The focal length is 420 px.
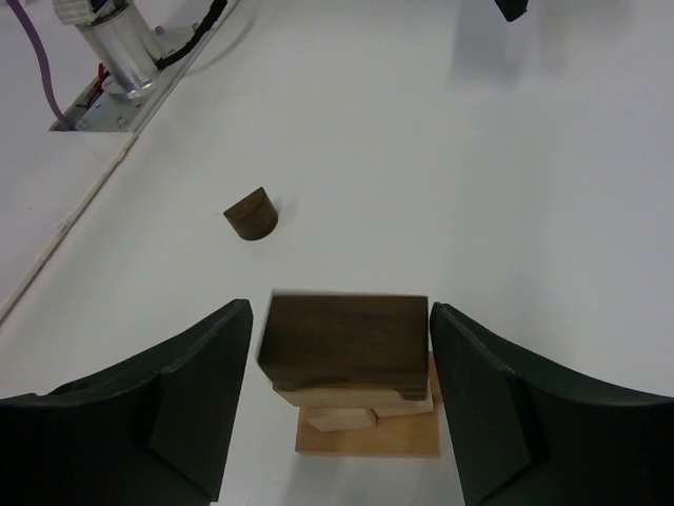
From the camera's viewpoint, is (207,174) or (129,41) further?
(129,41)

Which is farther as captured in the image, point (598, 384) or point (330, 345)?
point (330, 345)

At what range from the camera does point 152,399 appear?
0.078 meters

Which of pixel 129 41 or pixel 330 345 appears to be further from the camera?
pixel 129 41

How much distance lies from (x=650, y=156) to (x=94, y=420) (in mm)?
344

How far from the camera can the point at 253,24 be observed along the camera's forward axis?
521mm

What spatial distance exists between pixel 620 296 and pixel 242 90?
39.3cm

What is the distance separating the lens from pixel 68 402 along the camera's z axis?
6.4 centimetres

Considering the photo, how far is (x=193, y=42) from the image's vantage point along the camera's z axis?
0.451 m

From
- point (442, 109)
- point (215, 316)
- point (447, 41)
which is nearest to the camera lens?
point (215, 316)

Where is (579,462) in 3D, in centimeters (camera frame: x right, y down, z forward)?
(3.4, 3.0, 5.9)

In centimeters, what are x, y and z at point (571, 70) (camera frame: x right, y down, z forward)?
(19.1, -15.8, 34.6)

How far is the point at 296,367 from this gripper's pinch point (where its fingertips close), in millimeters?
23

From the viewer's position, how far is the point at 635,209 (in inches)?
10.29

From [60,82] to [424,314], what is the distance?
0.610 m

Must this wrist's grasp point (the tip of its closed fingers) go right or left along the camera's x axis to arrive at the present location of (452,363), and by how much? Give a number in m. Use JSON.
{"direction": "right", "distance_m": 0.036}

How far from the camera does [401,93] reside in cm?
37.8

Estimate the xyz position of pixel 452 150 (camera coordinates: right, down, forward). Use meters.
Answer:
(0.085, -0.085, 0.324)

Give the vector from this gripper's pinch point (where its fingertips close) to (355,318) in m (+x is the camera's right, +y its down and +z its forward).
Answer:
(0.007, 0.001, 0.007)

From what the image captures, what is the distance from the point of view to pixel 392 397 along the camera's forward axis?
0.169 meters

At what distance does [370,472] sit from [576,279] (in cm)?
16.1

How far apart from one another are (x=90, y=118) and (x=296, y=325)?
1.464ft

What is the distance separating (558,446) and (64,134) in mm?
554

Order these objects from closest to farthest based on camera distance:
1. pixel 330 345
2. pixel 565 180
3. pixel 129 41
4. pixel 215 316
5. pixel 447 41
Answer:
pixel 215 316, pixel 330 345, pixel 565 180, pixel 447 41, pixel 129 41

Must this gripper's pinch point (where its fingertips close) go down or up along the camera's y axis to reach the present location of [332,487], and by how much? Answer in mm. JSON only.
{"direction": "down", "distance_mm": 96}

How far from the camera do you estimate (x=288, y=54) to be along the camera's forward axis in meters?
0.461

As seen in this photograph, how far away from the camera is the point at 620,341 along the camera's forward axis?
220mm
